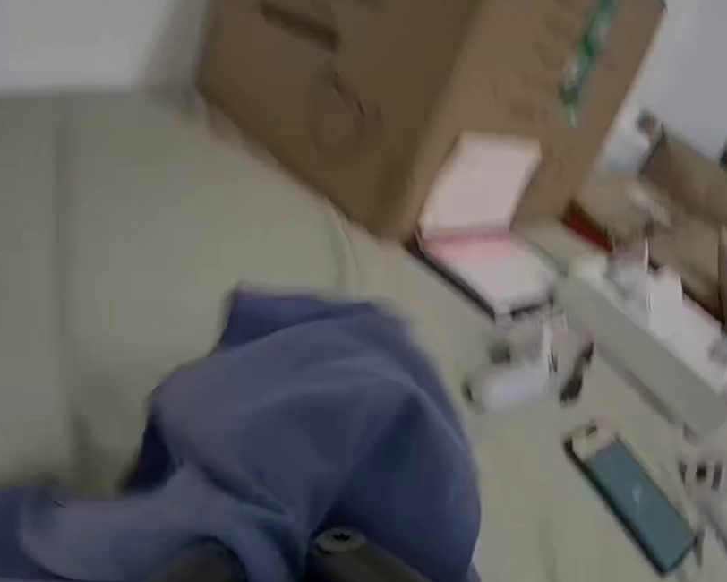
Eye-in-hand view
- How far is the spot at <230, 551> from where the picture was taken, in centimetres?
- Somewhere near 8.5 centimetres.
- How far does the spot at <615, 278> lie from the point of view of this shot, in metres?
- Looks like 0.640 metres.
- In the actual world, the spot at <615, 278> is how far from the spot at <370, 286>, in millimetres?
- It comes to 349 millimetres.
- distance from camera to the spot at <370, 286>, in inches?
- The spot at <370, 286> sits about 21.1 inches away.
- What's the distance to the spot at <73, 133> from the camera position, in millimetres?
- Approximately 609 millimetres.
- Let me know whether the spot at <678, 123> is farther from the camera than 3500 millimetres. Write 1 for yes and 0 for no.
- 0
